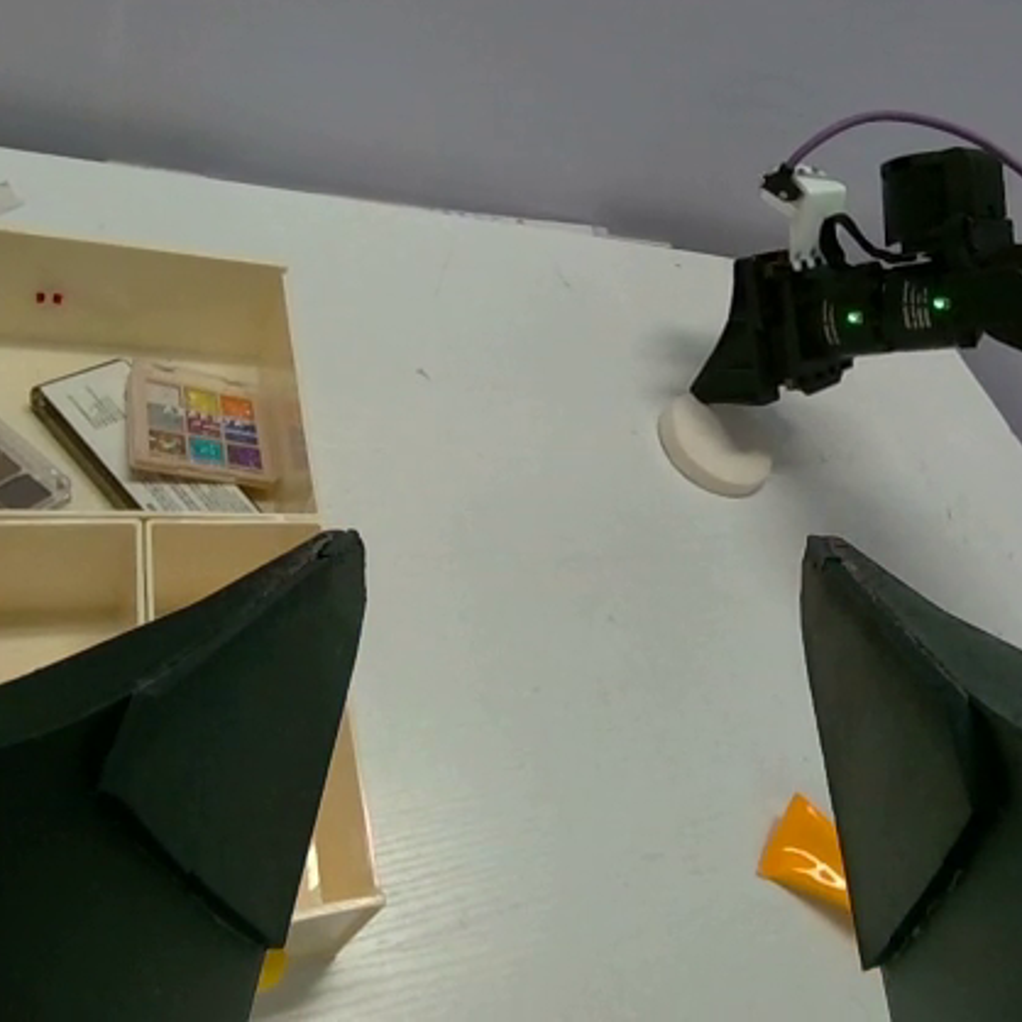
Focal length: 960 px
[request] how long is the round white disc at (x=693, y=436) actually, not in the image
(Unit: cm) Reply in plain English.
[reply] At full length, the round white disc at (x=693, y=436) measures close to 8.6 centimetres.
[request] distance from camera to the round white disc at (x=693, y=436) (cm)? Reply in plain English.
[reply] In camera coordinates, the round white disc at (x=693, y=436) has a depth of 67.8 centimetres.
